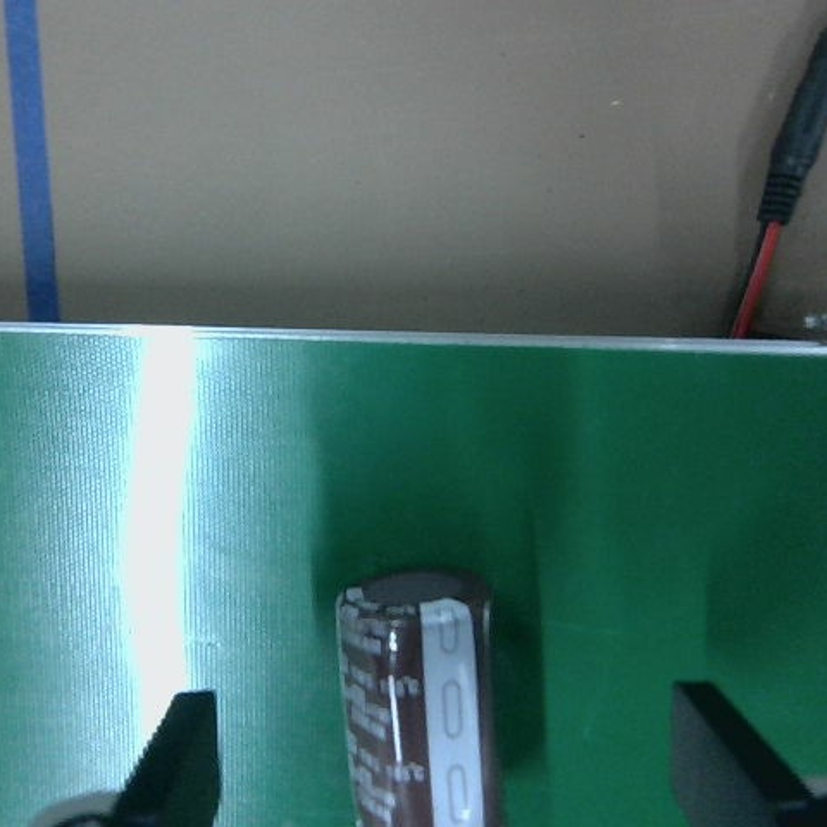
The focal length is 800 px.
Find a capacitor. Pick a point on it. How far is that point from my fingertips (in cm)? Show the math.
Where the fingertips would meet: at (439, 707), depth ≈ 16.0 cm
Capacitor: at (412, 628), depth ≈ 15.0 cm
Ahead = object depth - fingertip depth = 15.0 - 16.0 = -1.0 cm
Right of the fingertips ≈ -0.6 cm
Down from the fingertips ≈ -1.9 cm
Straight-line distance = √(ahead² + right² + down²) = √((-1.0)² + (-0.6)² + (-1.9)²) = 2.2 cm
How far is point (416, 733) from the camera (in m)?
0.152
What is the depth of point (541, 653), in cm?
16.6
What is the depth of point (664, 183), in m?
0.213
